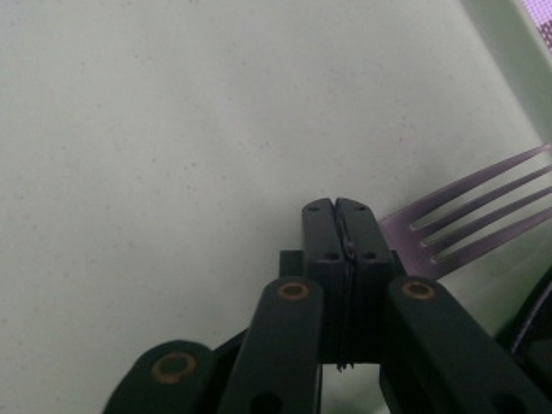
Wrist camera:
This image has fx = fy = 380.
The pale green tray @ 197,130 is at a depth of 0.112 m.
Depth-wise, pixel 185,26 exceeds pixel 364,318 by 0.037 m.
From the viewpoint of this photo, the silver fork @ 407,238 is 0.095 m away.
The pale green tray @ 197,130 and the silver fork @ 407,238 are 0.067 m apart.
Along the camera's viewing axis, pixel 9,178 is 0.108 m out.
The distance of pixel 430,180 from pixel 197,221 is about 0.073 m.
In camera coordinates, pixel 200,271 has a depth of 0.109 m.
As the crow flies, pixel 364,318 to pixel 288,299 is 0.019 m.
